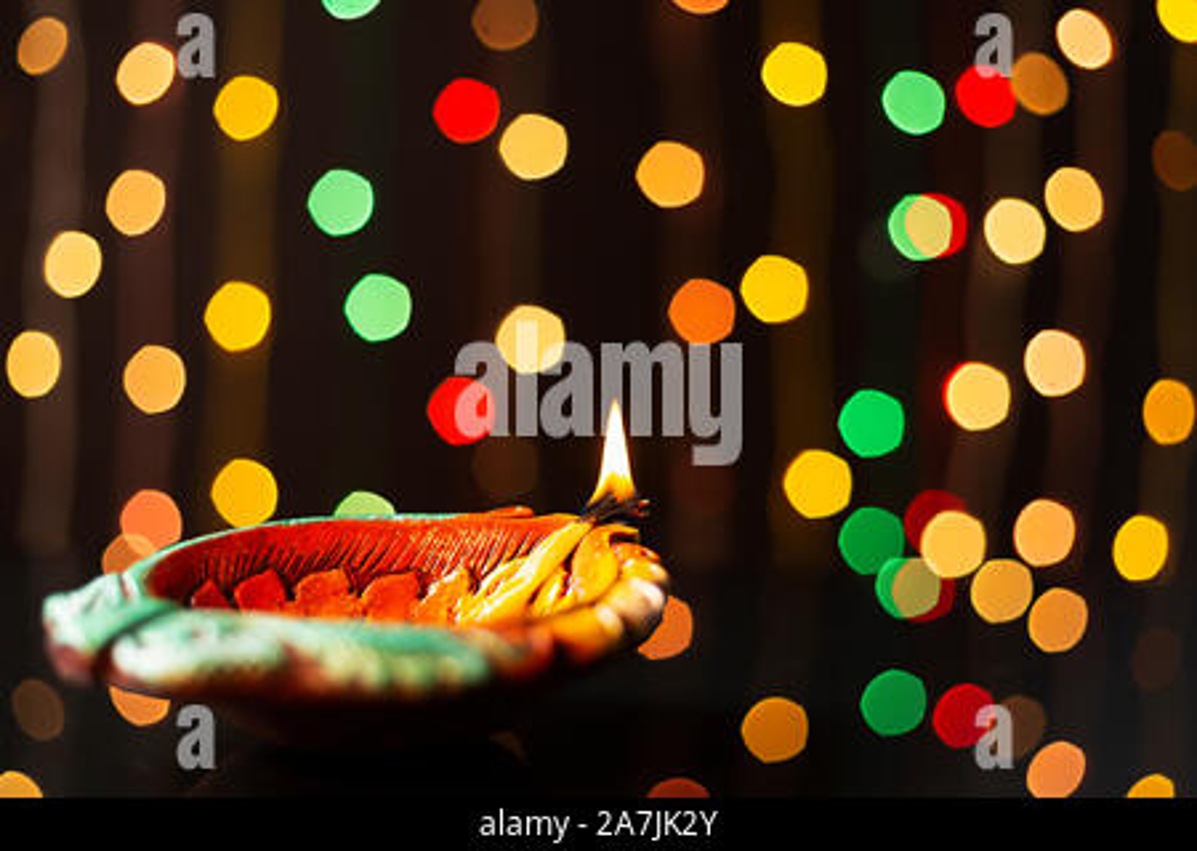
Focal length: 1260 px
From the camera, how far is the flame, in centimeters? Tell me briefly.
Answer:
It's roughly 21.0 centimeters from the lens.
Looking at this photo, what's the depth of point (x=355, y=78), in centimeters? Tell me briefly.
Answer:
Roughly 29.4 centimeters.
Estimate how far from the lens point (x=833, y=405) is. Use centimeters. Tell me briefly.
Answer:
Somewhere near 29.6 centimeters.
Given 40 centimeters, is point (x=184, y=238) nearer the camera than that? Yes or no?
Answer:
yes
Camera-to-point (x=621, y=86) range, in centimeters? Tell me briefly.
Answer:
It's roughly 29.3 centimeters from the lens.
